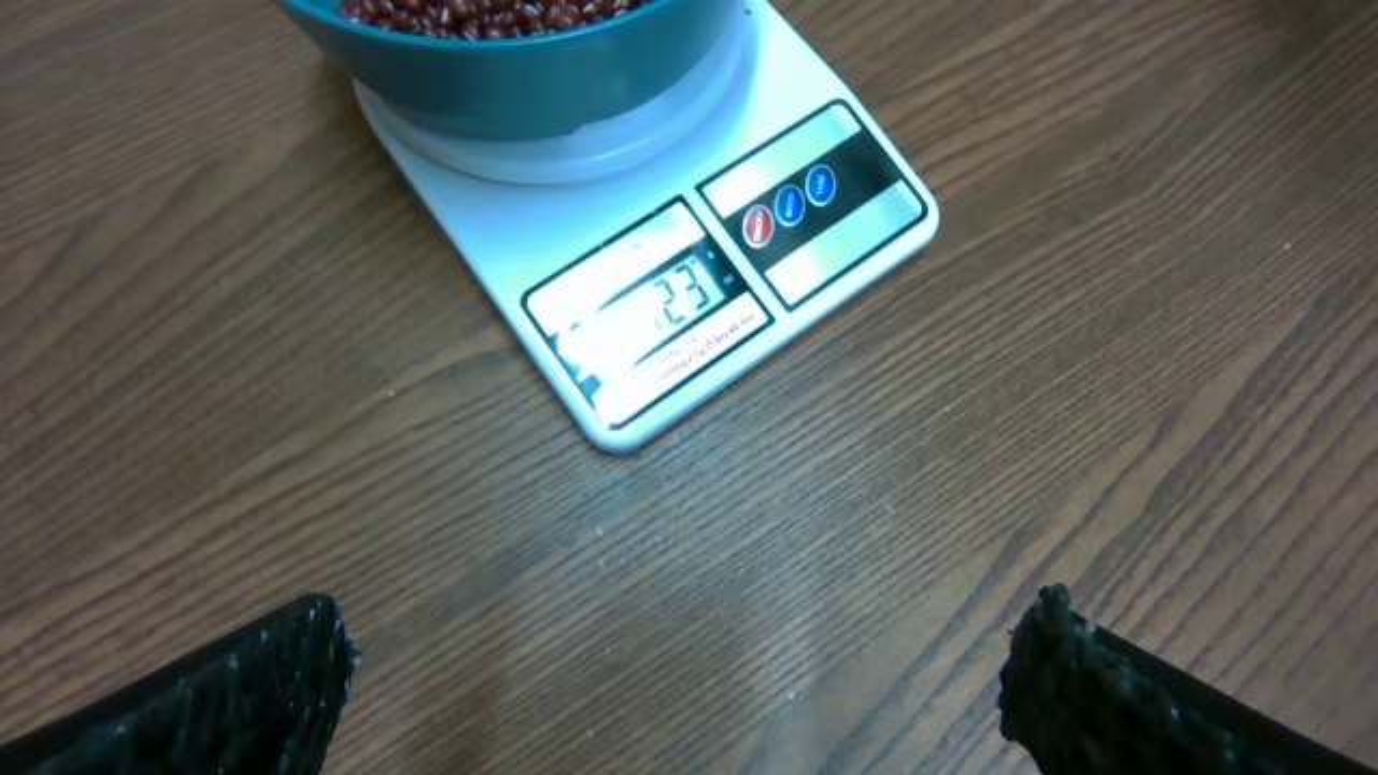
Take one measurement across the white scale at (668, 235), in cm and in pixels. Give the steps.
Physical span ≈ 15.2 cm
Edge pixels: (480, 280), (811, 47)
Span in the image = sqrt((811 - 480)^2 + (280 - 47)^2) = 405 px
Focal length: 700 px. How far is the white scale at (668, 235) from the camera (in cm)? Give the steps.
Distance from the camera = focal length * physical span / span in the image = 700 * 15.2 / 405 = 26.3 cm
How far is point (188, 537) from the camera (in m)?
0.23
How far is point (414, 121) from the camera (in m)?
0.22
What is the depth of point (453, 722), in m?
0.21
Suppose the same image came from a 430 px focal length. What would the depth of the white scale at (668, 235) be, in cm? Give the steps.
Distance from the camera = focal length * physical span / span in the image = 430 * 15.2 / 405 = 16.1 cm
